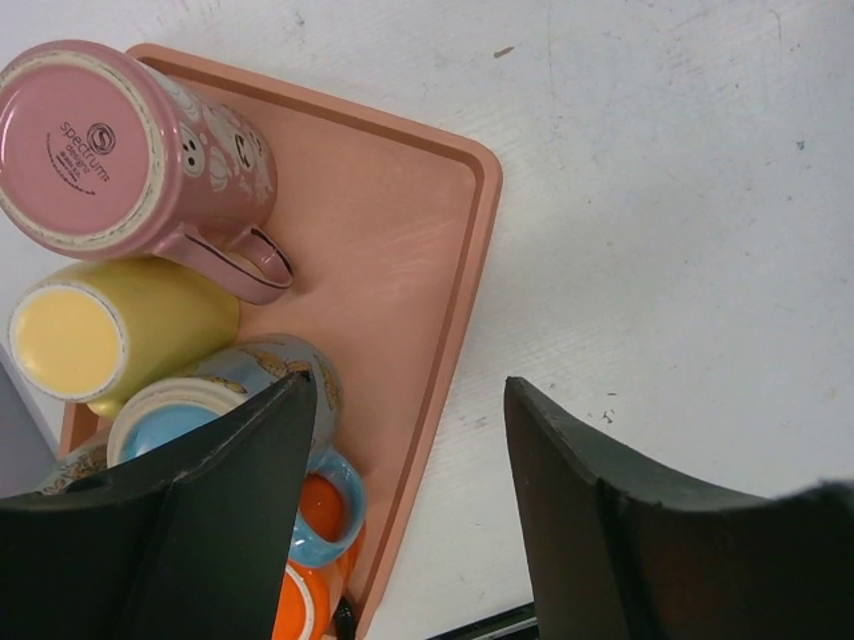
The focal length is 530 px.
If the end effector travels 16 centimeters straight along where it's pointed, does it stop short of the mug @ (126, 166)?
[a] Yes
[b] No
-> [b]
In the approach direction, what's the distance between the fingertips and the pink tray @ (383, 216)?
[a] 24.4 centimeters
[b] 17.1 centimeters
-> [b]
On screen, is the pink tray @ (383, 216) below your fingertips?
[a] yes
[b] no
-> [b]
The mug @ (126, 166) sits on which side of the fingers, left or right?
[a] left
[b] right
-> [a]
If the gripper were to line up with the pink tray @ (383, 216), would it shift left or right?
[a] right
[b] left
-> [b]
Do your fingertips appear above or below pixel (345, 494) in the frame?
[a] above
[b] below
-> [a]
